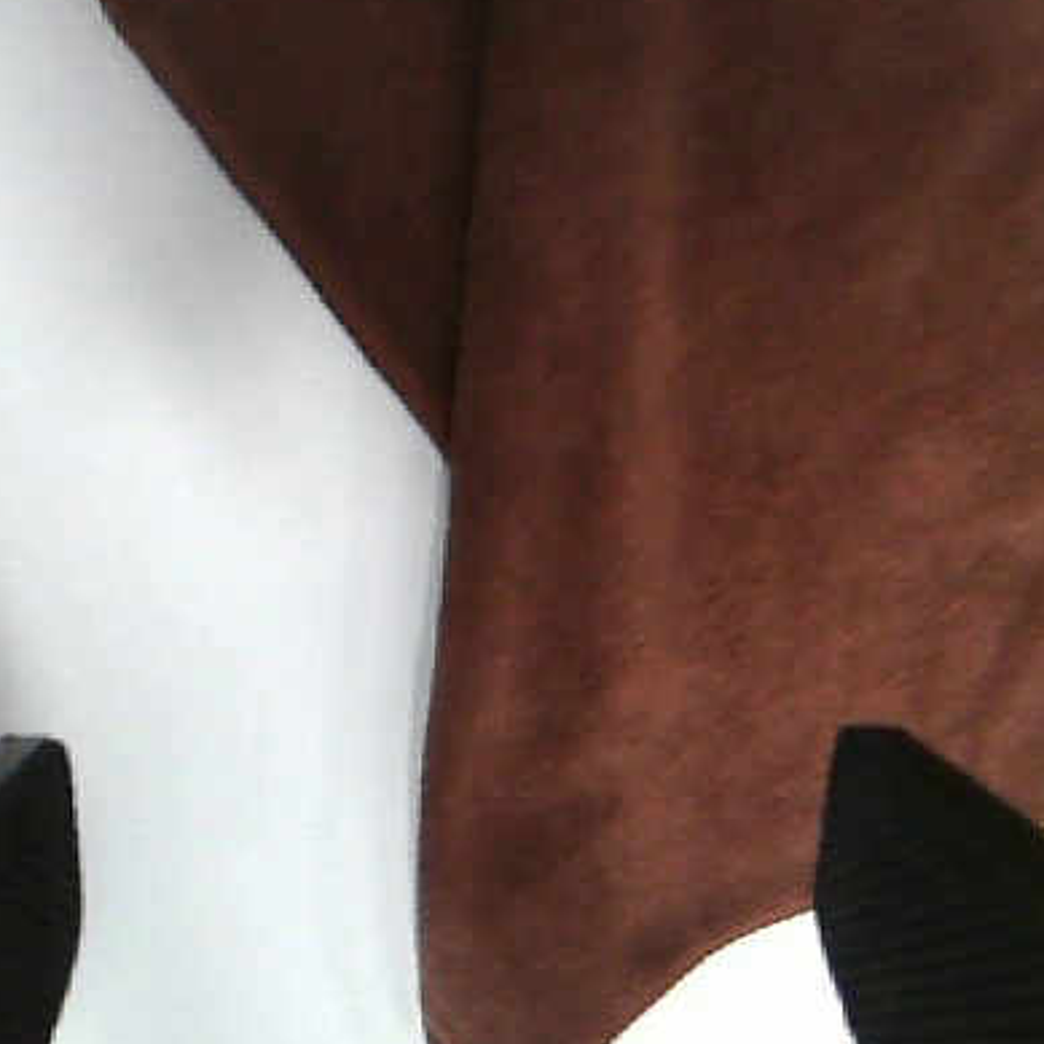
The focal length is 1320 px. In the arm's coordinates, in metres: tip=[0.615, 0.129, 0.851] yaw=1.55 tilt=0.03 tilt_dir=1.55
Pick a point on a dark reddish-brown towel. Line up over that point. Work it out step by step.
Dark reddish-brown towel: at (822, 264)
Where the gripper would land: (414, 420)
Offset right in the picture ~ 0.068 m
Offset up in the picture ~ 0.029 m
Picture right, in the arm's axes = (cos(yaw), sin(yaw)) = (cos(1.55), sin(1.55)) = (0.021, 1.000)
Picture up, in the arm's axes = (-sin(yaw), cos(yaw)) = (-1.000, 0.021)
Move = offset right * picture right + offset up * picture up = 0.068 * (0.021, 1.000) + 0.029 * (-1.000, 0.021) = (-0.028, 0.069) m
New position = tip + move = (0.615, 0.129) + (-0.028, 0.069) = (0.587, 0.198) m
Length of the move = sqrt((-0.028)**2 + 0.069**2) = 0.074 m
Already lined up (within 0.02 m)? 0.074 >= 0.02, so no
